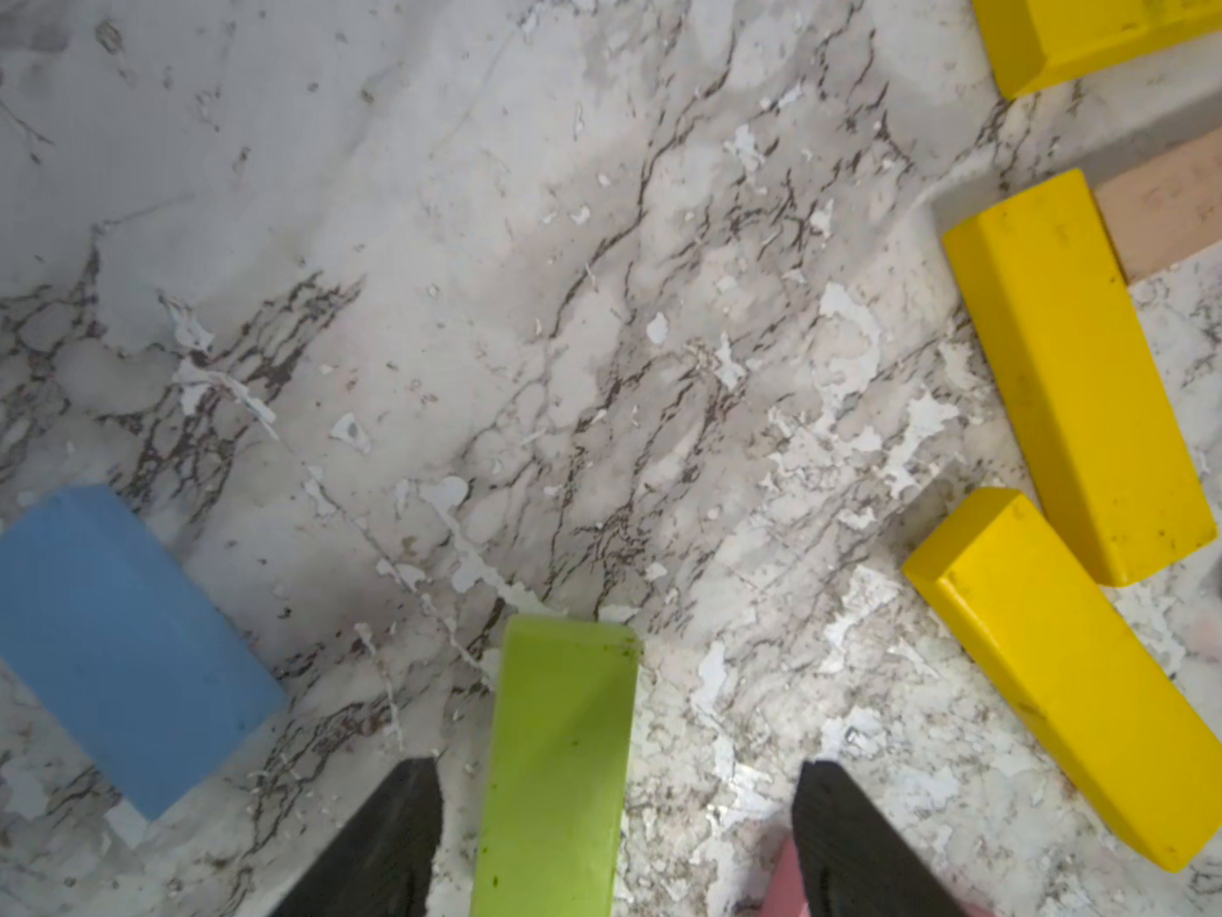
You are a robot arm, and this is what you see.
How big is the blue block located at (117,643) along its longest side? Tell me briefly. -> Looks like 2.4 in.
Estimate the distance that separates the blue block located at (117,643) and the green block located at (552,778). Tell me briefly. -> About 3.6 in, straight-line.
